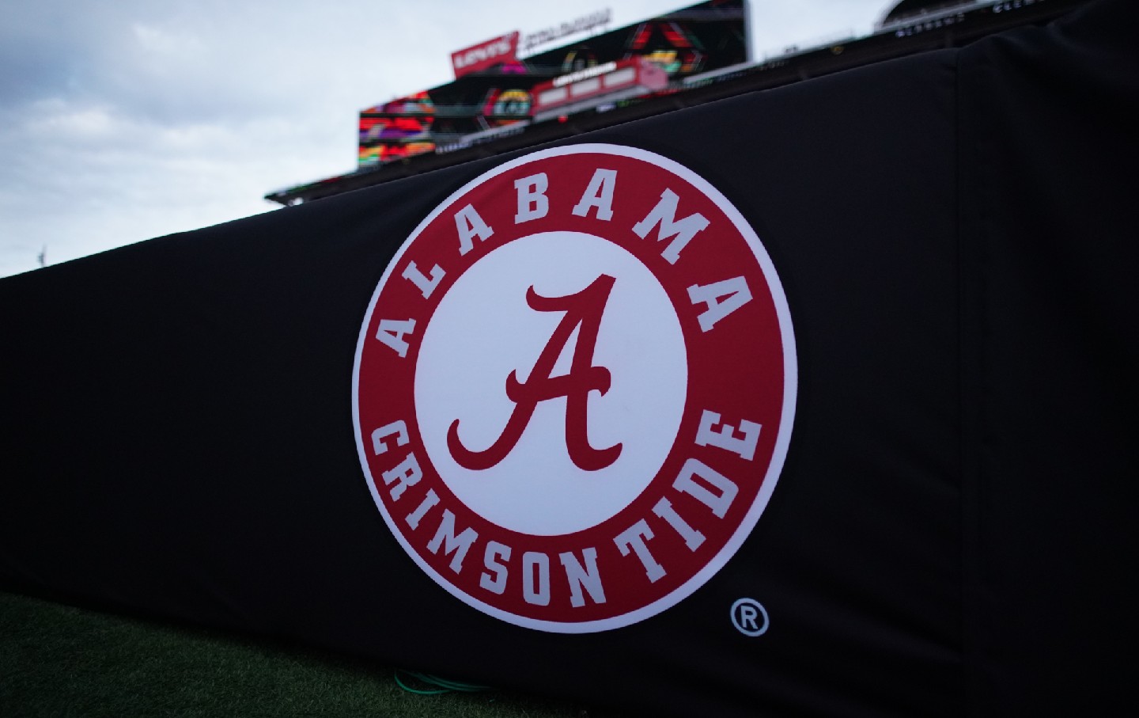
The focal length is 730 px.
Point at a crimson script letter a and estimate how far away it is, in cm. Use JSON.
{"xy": [554, 386], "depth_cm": 114.6}
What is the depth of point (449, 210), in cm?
127.4
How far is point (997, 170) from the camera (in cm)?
89.7
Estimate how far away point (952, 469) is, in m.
0.89
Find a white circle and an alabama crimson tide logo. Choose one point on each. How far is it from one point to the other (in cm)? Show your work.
White circle: pixel (515, 343), depth ≈ 118.9 cm
Alabama crimson tide logo: pixel (574, 388), depth ≈ 112.8 cm
Difference across the image ≈ 11.9 cm
Depth difference = 118.9 - 112.8 = 6.1 cm
Straight-line distance = sqrt(difference across the image^2 + depth difference^2) = sqrt(11.9^2 + 6.1^2) = 13.4 cm
